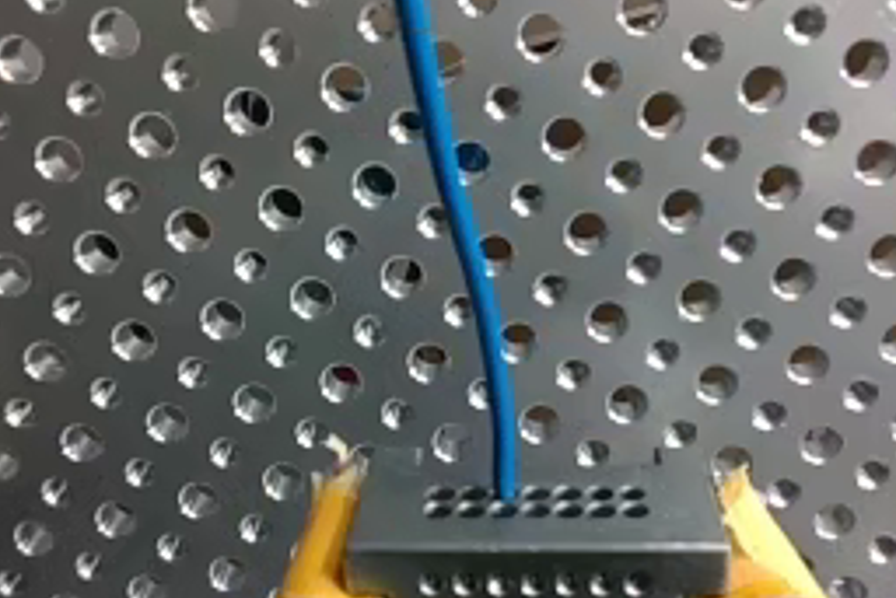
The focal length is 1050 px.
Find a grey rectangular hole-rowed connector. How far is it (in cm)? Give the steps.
Position in the image: (593, 554)
Opposite edges: (351, 539), (726, 549)
Size in the image = √((726 − 351)² + (549 − 539)²) = 375 px
Actual size ≈ 4.0 cm
Depth = focal length × actual size ÷ size in the image = 1050 × 4.0 ÷ 375 = 11.2 cm
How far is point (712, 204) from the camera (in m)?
0.22
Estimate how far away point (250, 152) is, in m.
0.21
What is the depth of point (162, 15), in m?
0.20
